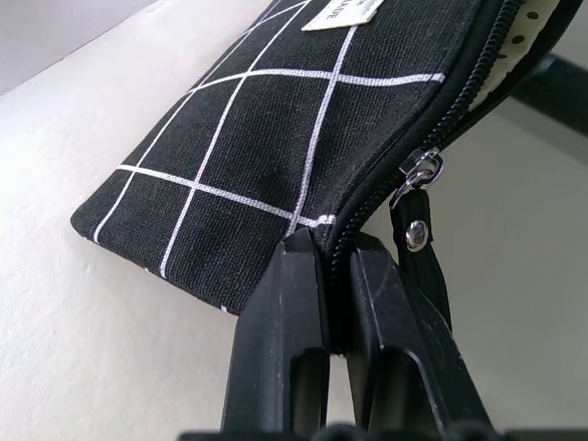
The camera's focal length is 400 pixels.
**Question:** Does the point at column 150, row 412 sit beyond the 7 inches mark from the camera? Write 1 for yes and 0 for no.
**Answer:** 0

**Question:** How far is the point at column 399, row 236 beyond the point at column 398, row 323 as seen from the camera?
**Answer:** ~1.1 inches

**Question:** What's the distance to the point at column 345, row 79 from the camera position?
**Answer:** ~4.5 inches

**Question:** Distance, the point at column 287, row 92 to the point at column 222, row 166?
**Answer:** ~1.2 inches

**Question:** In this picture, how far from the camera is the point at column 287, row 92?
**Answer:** ~4.9 inches

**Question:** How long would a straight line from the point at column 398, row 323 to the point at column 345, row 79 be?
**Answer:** ~3.0 inches

